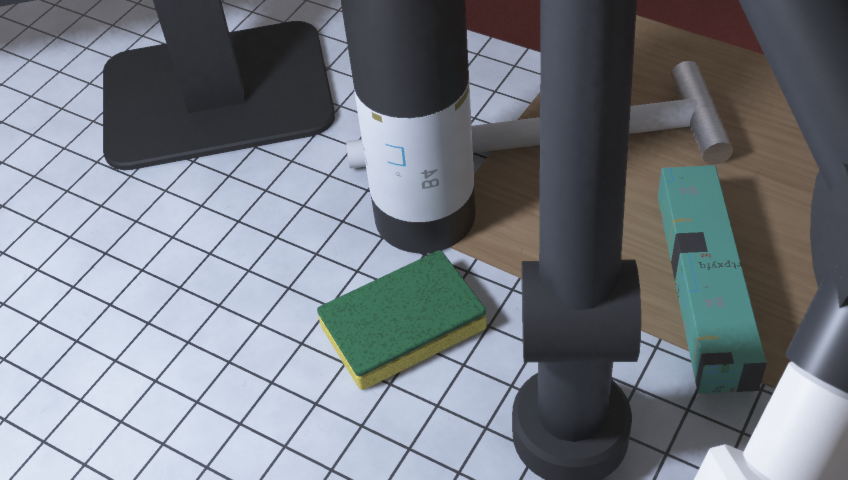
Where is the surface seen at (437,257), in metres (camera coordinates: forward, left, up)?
(0.876, -0.011, -0.014)

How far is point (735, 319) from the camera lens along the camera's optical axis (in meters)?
0.798

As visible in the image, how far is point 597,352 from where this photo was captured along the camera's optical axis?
651mm

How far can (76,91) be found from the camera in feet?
3.547

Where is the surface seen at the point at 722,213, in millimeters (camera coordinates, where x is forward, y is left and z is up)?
(866, -240, 21)

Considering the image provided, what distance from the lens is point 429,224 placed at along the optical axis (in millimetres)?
882

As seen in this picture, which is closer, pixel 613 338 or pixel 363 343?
pixel 613 338

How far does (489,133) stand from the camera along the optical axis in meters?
0.964

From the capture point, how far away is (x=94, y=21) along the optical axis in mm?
1155

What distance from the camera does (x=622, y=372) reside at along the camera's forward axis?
0.822 m

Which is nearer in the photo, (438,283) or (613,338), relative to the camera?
(613,338)

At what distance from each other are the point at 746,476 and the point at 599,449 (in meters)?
0.293

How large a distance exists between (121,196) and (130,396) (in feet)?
0.723

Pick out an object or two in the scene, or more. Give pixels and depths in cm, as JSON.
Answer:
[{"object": "box", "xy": [710, 282], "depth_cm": 82.2}]

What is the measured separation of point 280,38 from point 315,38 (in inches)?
1.43

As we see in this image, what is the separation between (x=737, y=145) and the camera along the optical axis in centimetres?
96.6

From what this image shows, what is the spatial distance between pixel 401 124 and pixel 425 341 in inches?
6.53
